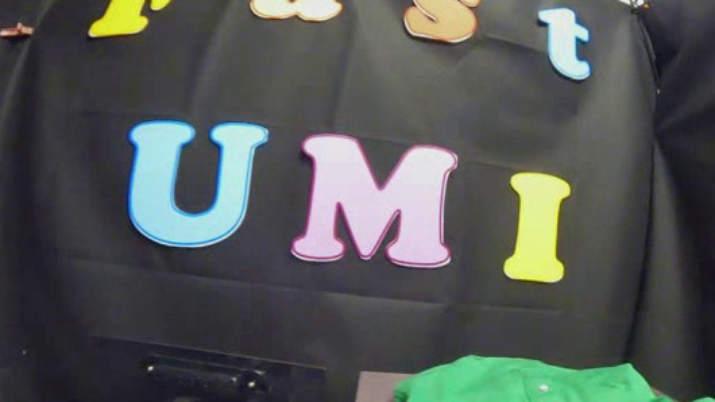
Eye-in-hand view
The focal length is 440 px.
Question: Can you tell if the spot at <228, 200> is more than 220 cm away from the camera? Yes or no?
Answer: No

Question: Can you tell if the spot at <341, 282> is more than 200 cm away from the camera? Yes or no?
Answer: No

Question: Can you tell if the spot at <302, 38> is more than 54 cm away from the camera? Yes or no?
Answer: Yes

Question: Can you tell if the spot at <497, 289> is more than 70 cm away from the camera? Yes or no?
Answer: Yes

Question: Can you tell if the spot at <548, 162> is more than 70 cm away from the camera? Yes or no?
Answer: Yes

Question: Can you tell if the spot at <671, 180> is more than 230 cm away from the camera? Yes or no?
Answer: No

